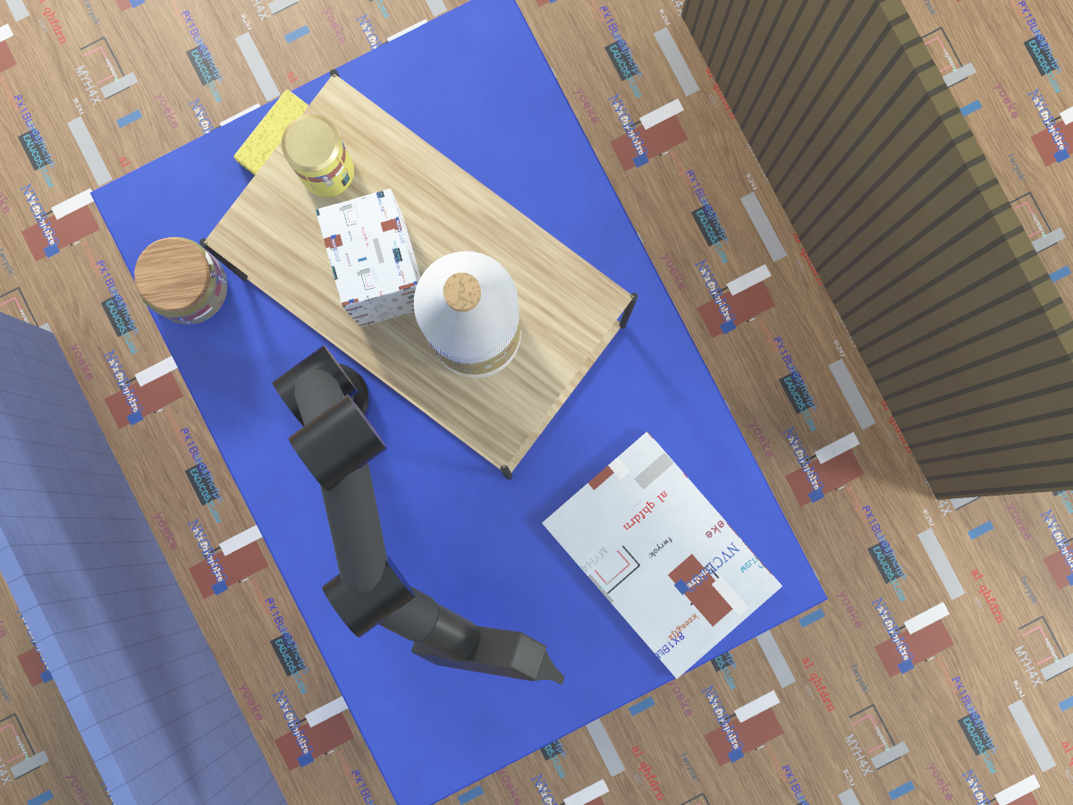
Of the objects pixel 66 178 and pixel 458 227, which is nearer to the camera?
pixel 458 227

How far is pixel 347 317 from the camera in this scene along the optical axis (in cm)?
176.3

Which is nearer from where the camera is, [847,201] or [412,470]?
[412,470]

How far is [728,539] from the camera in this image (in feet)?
6.507

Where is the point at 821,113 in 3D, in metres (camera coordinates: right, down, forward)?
(0.339, -0.345, 2.167)

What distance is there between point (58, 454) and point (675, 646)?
0.837 metres

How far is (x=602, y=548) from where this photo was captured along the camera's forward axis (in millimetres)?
1983

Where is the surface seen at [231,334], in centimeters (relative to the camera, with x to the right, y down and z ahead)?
(-33.8, -7.6, 201.2)

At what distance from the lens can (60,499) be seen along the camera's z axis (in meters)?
2.181

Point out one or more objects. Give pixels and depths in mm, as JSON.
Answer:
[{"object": "can", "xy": [317, 155], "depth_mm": 1639}, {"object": "book", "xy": [662, 555], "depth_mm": 1983}]

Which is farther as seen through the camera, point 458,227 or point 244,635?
point 244,635

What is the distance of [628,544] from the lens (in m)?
1.983

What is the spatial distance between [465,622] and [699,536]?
1.166ft

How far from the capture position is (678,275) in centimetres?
262.6

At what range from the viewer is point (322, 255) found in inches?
69.60

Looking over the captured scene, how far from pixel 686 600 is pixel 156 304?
65.1 centimetres

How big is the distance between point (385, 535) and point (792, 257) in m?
0.901

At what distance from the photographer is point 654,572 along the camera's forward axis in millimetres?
1981
